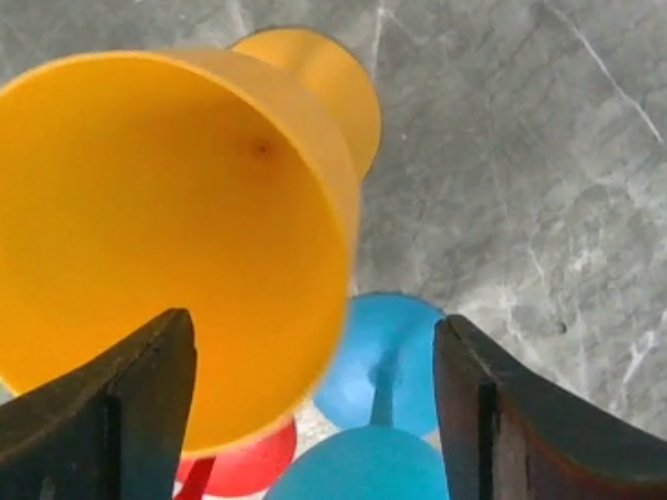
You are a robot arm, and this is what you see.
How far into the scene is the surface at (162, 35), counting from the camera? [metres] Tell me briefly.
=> 0.287 m from the camera.
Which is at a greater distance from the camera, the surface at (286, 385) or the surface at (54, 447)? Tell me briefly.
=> Looks like the surface at (286, 385).
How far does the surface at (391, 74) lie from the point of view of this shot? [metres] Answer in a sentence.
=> The surface at (391, 74) sits about 0.283 m away.
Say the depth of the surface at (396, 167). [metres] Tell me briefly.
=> 0.295 m from the camera.
